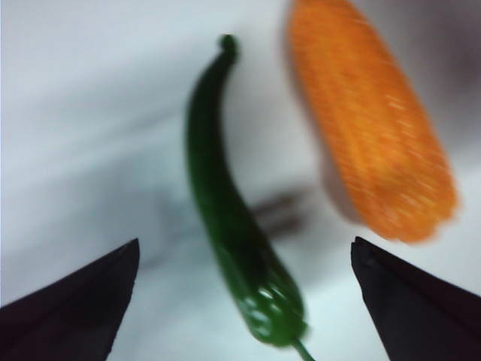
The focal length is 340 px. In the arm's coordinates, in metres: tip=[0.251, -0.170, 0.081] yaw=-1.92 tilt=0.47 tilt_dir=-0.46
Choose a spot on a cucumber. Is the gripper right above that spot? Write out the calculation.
Cucumber: pixel (233, 218)
Where the gripper would land: (243, 245)
Offset right in the image ≈ -0.004 m
Offset up in the image ≈ 0.012 m
Image right, in the arm's axes = (cos(yaw), sin(yaw)) = (cos(-1.92), sin(-1.92)) = (-0.342, -0.940)
Image up, in the arm's axes = (-sin(yaw), cos(yaw)) = (0.940, -0.342)
Move = offset right × image right + offset up × image up = -0.004 × (-0.342, -0.940) + 0.012 × (0.940, -0.342) = (0.013, 0.000) m
Goal = tip + move = (0.251, -0.170) + (0.013, 0.000) = (0.264, -0.170) m
Distance to move = √(0.013² + 0.000²) = 0.013 m
Lined up (within 0.02 m)? 0.013 < 0.02, so yes
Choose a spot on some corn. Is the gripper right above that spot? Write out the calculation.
Corn: pixel (372, 128)
Where the gripper would land: (243, 245)
Offset right in the image ≈ 0.059 m
Offset up in the image ≈ 0.052 m
Image right, in the arm's axes = (cos(yaw), sin(yaw)) = (cos(-1.92), sin(-1.92)) = (-0.342, -0.940)
Image up, in the arm's axes = (-sin(yaw), cos(yaw)) = (0.940, -0.342)
Move = offset right × image right + offset up × image up = 0.059 × (-0.342, -0.940) + 0.052 × (0.940, -0.342) = (0.029, -0.073) m
Goal = tip + move = (0.251, -0.170) + (0.029, -0.073) = (0.280, -0.243) m
Distance to move = √(0.029² + (-0.073)²) = 0.079 m
Lined up (within 0.02 m)? 0.079 ≥ 0.02, so no
